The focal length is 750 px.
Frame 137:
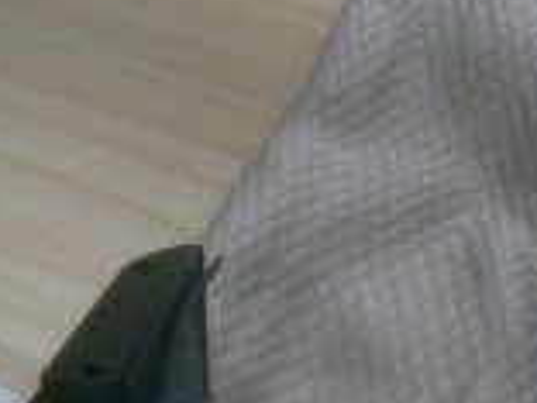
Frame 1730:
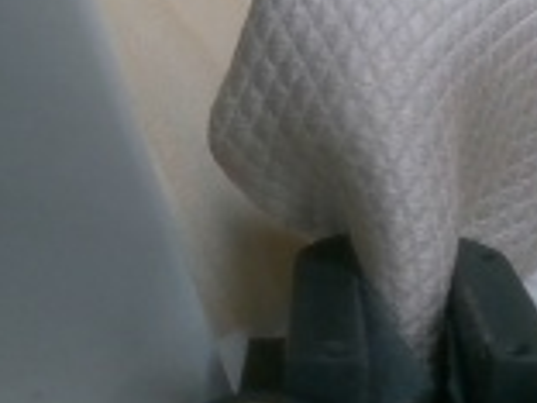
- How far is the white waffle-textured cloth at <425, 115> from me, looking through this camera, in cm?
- Depth: 8.5 cm.
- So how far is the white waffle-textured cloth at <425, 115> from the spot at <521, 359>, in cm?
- About 3.0 cm, straight-line.
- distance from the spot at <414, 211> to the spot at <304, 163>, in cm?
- About 1.5 cm, straight-line.
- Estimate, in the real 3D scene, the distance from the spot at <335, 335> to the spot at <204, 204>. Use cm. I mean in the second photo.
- It's about 10.1 cm.
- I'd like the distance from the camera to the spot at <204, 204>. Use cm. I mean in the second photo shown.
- 17.3 cm, roughly.
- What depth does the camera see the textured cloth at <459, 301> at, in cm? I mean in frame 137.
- Estimated at 11.8 cm.
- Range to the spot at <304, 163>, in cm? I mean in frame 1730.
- Its depth is about 9.1 cm.
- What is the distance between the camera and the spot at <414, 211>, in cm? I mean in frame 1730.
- Close to 8.4 cm.
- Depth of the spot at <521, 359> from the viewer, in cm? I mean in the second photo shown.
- 6.8 cm.
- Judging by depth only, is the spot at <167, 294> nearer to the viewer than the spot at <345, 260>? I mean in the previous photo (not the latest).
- yep
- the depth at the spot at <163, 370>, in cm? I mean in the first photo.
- 7.5 cm, roughly.
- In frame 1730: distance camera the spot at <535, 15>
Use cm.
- 9.4 cm.
